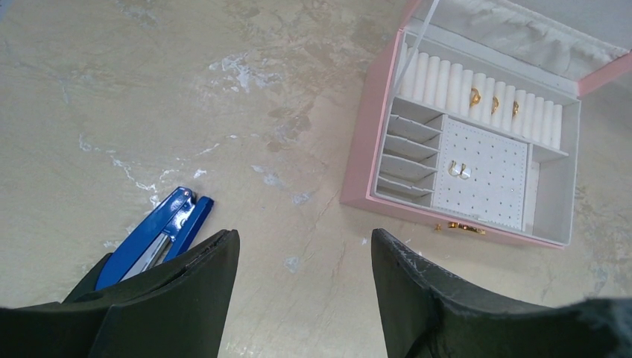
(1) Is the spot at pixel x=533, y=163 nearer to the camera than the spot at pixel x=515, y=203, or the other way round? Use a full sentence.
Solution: In this photo, of the spot at pixel x=515, y=203 and the spot at pixel x=533, y=163, the one closer to the camera is the spot at pixel x=515, y=203.
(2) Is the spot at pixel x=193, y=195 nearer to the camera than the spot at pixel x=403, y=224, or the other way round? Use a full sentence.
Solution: In this photo, of the spot at pixel x=403, y=224 and the spot at pixel x=193, y=195, the one closer to the camera is the spot at pixel x=193, y=195.
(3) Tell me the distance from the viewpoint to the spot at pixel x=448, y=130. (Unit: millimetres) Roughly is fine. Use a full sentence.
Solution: Relative to the camera, the spot at pixel x=448, y=130 sits at a depth of 317mm.
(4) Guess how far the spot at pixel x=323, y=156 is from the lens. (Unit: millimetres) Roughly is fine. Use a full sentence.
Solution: The image puts the spot at pixel x=323, y=156 at a depth of 360mm.
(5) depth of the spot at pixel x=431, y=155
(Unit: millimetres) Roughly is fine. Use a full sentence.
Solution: The distance from the camera to the spot at pixel x=431, y=155 is 313mm.
